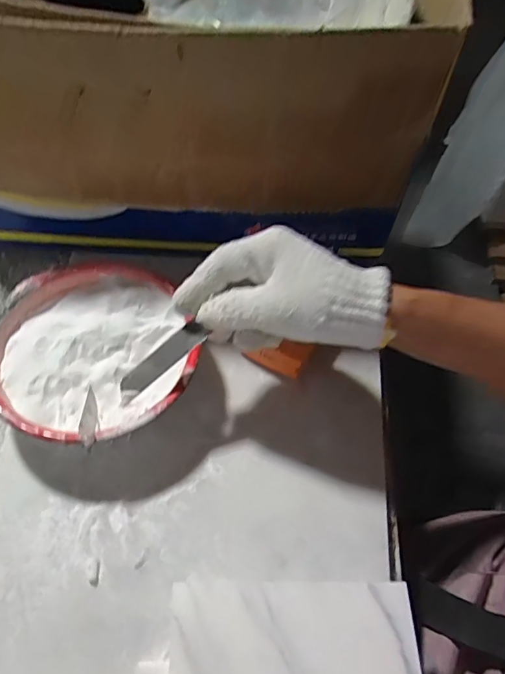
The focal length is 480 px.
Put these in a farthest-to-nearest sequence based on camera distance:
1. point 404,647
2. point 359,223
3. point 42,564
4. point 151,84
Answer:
point 359,223 → point 151,84 → point 42,564 → point 404,647

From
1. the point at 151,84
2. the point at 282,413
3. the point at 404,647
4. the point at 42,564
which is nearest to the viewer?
the point at 404,647

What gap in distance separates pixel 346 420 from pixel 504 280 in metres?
1.15

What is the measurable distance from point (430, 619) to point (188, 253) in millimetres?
392

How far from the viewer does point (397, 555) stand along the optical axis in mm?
351

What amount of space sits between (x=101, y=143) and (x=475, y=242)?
50.54 inches

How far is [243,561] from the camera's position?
1.059 ft

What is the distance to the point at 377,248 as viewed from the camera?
19.00 inches

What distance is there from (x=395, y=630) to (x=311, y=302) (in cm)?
21.2

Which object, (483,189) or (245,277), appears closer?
(245,277)

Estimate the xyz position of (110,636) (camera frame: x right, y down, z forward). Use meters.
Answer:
(-0.095, 0.200, 0.289)

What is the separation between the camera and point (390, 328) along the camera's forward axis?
1.023 feet

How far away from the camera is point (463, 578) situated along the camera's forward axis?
0.37 m

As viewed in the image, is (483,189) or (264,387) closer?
(264,387)

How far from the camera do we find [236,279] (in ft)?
1.10

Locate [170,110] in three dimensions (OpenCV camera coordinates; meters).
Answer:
(-0.059, -0.156, 0.366)

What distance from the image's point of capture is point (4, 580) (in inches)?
12.01

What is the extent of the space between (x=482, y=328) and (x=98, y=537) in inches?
11.84

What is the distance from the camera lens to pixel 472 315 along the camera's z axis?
32.2cm

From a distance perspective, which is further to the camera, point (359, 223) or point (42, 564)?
point (359, 223)

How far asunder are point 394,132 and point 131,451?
1.024 ft

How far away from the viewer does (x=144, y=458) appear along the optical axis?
367 mm

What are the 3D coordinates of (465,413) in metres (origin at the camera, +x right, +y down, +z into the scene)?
(0.260, 0.097, 0.593)
